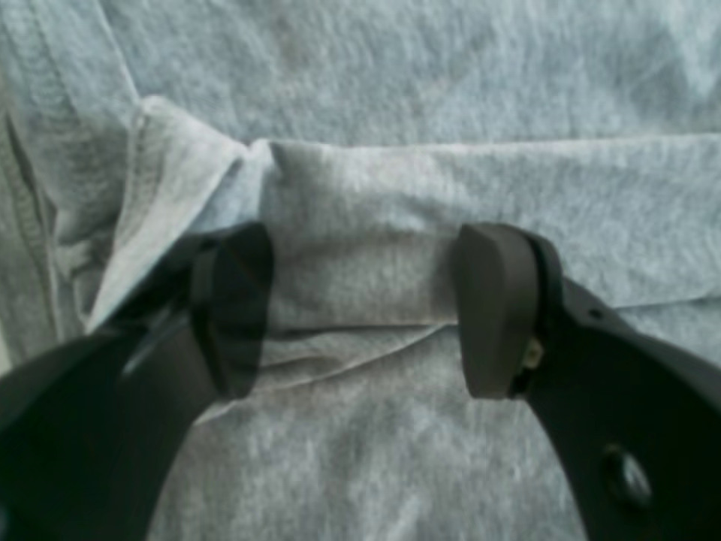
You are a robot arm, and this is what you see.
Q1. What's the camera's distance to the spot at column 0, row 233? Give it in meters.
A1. 0.110 m.

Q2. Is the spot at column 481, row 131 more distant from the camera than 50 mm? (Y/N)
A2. Y.

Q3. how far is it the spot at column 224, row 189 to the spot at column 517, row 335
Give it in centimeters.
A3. 7.1 cm.

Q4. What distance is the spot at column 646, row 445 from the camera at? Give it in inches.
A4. 2.4 in.

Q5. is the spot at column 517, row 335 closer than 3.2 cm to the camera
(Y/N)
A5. N.

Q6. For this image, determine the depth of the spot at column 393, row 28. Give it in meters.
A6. 0.108 m.

